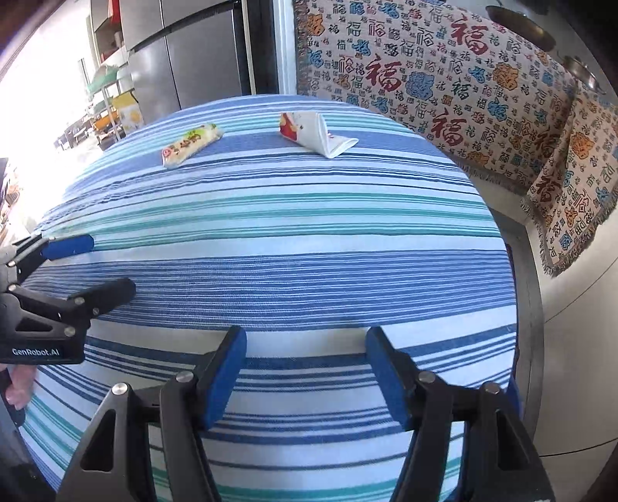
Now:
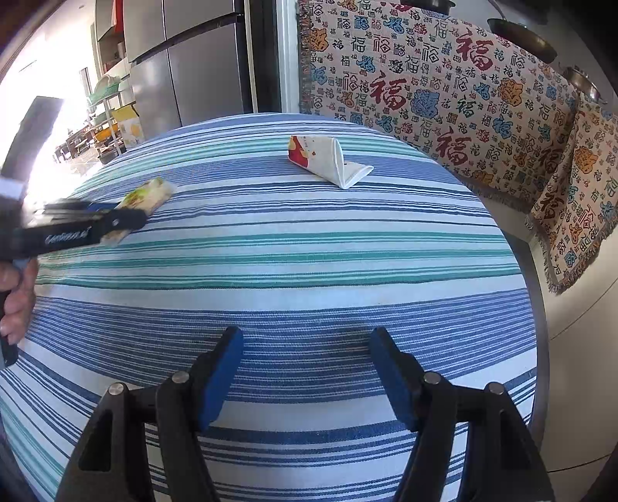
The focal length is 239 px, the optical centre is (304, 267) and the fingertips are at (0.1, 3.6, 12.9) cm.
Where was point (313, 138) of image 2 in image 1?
[300, 113]
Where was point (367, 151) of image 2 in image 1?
[356, 127]
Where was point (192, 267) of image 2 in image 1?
[192, 224]
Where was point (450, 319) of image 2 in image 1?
[423, 267]
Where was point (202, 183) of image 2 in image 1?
[200, 157]
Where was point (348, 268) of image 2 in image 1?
[328, 221]
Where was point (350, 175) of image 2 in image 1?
[335, 146]
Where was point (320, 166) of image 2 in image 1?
[307, 138]
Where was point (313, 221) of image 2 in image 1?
[299, 185]
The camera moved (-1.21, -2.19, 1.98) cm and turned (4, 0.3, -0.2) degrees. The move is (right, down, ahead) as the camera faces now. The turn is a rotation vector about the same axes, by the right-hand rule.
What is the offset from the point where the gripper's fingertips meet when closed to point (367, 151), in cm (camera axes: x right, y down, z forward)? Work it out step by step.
Match in image 1: (356, 127)
Lens distortion: large, but it mostly cancels out here
Corrected for the turn = (356, 127) rotated by (-4, -0.3, 0.2) degrees = (353, 149)
Parallax in x = 353 - 367 = -14 px
Pixels from centre = 353 - 304 = 49 px
Depth = (focal length × move right - pixels from centre × move ahead) / parallax = (239 × (-1.21) - 49 × 1.98) / (-14) = (-289.19 - 97.02) / (-14) = -386.21 / (-14) = 27.6 cm
Right of the camera ≈ 8.2 cm
Down from the camera ≈ -15.1 cm
From the fingertips = (right, down, depth) - fingertips = (8.2, -15.1, 27.6) - (0.1, 3.6, 12.9) = (8.1, -18.7, 14.7) cm
Would closing now pinch that exact spot? no
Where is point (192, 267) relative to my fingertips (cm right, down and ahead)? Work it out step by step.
Match in image 1: (192, 224)
Lens distortion: too large to triangulate
Estimated depth ≈ 15.3 cm
Right of the camera ≈ -7.8 cm
Down from the camera ≈ 0.0 cm
From the fingertips = (right, down, depth) - fingertips = (-7.8, 0.0, 15.3) - (0.1, 3.6, 12.9) = (-7.9, -3.6, 2.4) cm
Would closing now pinch that exact spot? no
